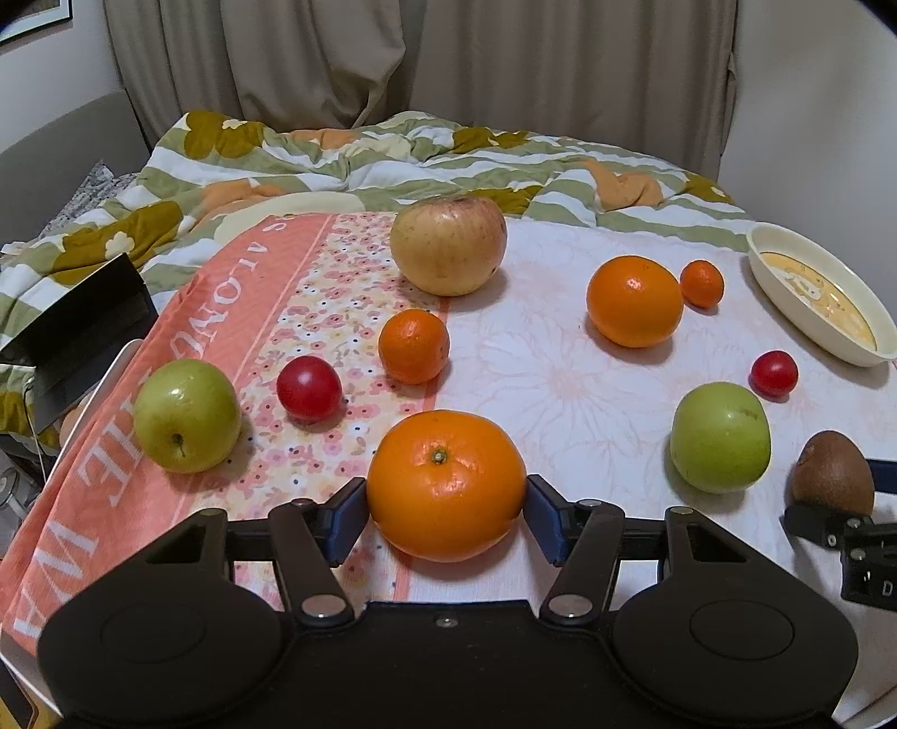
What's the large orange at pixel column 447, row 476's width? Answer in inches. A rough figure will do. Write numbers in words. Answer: Two inches
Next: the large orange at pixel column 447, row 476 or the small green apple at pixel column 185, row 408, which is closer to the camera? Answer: The large orange
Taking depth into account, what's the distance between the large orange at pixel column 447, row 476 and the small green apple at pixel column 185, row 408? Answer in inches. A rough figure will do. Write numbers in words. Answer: Five inches
